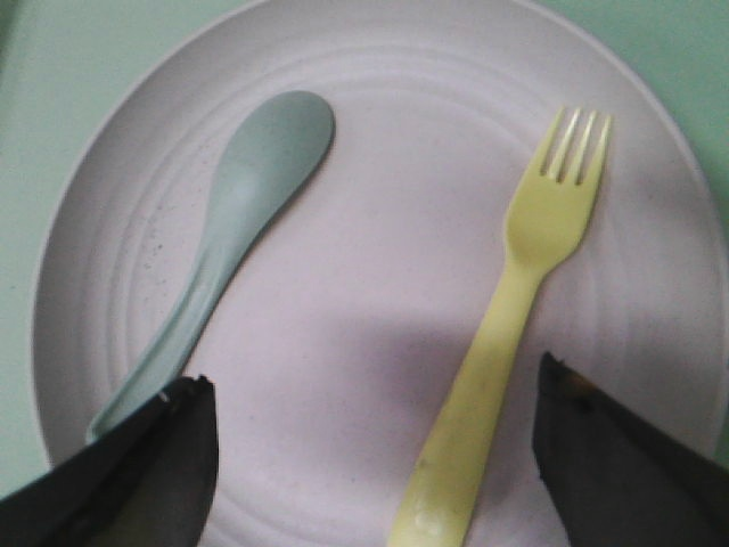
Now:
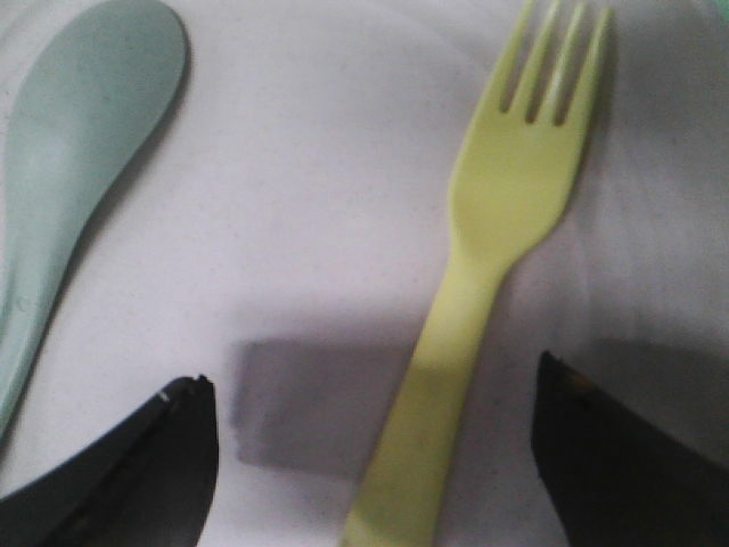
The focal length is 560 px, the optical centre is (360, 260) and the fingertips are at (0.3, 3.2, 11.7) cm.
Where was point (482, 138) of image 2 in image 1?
[528, 190]
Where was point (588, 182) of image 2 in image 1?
[597, 224]
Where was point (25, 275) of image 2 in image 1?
[211, 264]
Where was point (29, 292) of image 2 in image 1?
[211, 276]
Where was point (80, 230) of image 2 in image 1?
[254, 236]
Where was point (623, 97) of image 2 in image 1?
[620, 171]
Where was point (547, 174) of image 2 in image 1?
[570, 216]
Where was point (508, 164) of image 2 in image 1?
[544, 208]
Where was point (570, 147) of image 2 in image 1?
[585, 199]
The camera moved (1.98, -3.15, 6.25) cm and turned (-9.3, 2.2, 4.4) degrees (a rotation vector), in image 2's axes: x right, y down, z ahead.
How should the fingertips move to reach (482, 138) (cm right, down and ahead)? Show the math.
In image 1: (528, 190)
Lens distortion: small
Without the rotation = (528, 190) rotated by (9.3, -2.2, -4.4) degrees = (501, 84)
Shift in y = 84 - 138 = -54 px
Pixels from centre = 84 - 260 = -176 px
Depth = (focal length * move down - pixels from centre * move ahead) / shift = (560 * (-3.15) - (-176) * 6.25) / (-54) = (-1764 - (-1100)) / (-54) = -664 / (-54) = 12.3 cm
Right of the camera = (x - centre x) * depth / focal length = (482 - 360) * 12.3 / 560 = 2.7 cm
Down from the camera = (y - centre y) * depth / focal length = (138 - 260) * 12.3 / 560 = -2.7 cm
From the fingertips = (right, down, depth) - fingertips = (2.7, -2.7, 12.3) - (0.3, 3.2, 11.7) = (2.4, -5.9, 0.6) cm
Between the fingers? no
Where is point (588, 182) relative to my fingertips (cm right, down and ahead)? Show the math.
In image 1: (597, 224)
Lens distortion: small
Without the rotation = (597, 224) rotated by (9.3, -2.2, -4.4) degrees = (571, 115)
Shift in y = 115 - 182 = -67 px
Pixels from centre = 115 - 260 = -145 px
Depth = (focal length * move down - pixels from centre * move ahead) / shift = (560 * (-3.15) - (-145) * 6.25) / (-67) = (-1764 - (-906.25)) / (-67) = -857.75 / (-67) = 12.8 cm
Right of the camera = (x - centre x) * depth / focal length = (588 - 360) * 12.8 / 560 = 5.2 cm
Down from the camera = (y - centre y) * depth / focal length = (182 - 260) * 12.8 / 560 = -1.8 cm
From the fingertips = (right, down, depth) - fingertips = (5.2, -1.8, 12.8) - (0.3, 3.2, 11.7) = (4.9, -5.0, 1.1) cm
Between the fingers? no
